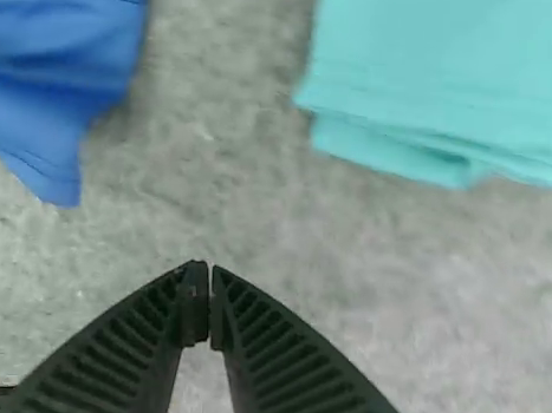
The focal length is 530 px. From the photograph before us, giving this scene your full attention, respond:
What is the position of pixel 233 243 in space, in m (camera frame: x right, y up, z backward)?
(-0.018, -0.016, -0.227)

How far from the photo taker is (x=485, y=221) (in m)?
0.24

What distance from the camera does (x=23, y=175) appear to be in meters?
0.18

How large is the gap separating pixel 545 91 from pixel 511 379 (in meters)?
0.14

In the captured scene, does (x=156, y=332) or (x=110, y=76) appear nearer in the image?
(x=156, y=332)

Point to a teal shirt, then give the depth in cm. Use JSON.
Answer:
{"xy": [471, 50], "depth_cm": 19.0}

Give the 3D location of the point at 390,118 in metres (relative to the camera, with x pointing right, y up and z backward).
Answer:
(0.041, 0.031, -0.190)

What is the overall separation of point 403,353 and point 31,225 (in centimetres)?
17.5

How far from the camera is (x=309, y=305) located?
240 millimetres

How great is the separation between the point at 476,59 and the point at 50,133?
14.7 cm

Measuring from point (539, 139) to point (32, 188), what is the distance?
17.5 cm

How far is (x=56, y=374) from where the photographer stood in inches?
3.57

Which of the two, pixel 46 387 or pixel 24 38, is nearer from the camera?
pixel 46 387

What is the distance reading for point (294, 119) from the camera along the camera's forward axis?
0.698 ft

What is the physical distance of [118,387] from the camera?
90mm

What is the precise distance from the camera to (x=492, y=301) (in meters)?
0.25

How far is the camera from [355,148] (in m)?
0.20

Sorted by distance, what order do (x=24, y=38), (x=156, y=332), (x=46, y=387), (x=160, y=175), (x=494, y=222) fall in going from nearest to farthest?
(x=46, y=387), (x=156, y=332), (x=24, y=38), (x=160, y=175), (x=494, y=222)
